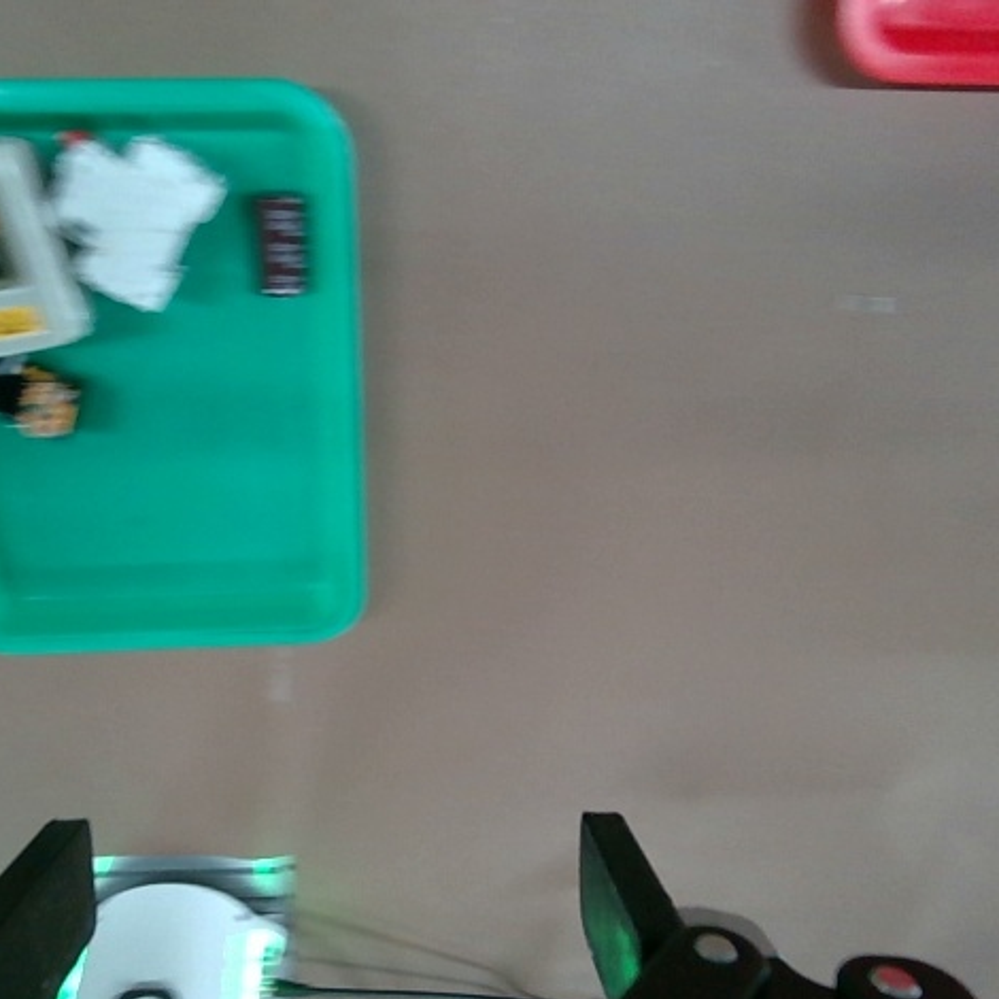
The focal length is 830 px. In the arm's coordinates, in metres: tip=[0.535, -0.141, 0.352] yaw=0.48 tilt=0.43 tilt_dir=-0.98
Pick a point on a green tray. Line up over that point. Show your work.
Green tray: pixel (196, 519)
Spot straight below the gripper: (341, 334)
Gap right in the image ≈ -0.099 m
Gap up in the image ≈ -0.125 m
Image right, in the arm's axes = (cos(yaw), sin(yaw)) = (cos(0.48), sin(0.48)) = (0.887, 0.462)
Image up, in the arm's axes = (-sin(yaw), cos(yaw)) = (-0.462, 0.887)
Move = gap right × image right + gap up × image up = -0.099 × (0.887, 0.462) + (-0.125) × (-0.462, 0.887) = (-0.030, -0.157) m
Target = tip + move = (0.535, -0.141) + (-0.030, -0.157) = (0.505, -0.298) m
Distance to move = √((-0.030)² + (-0.157)²) = 0.160 m
Lined up to begin with (within 0.02 m)? 0.160 ≥ 0.02, so no
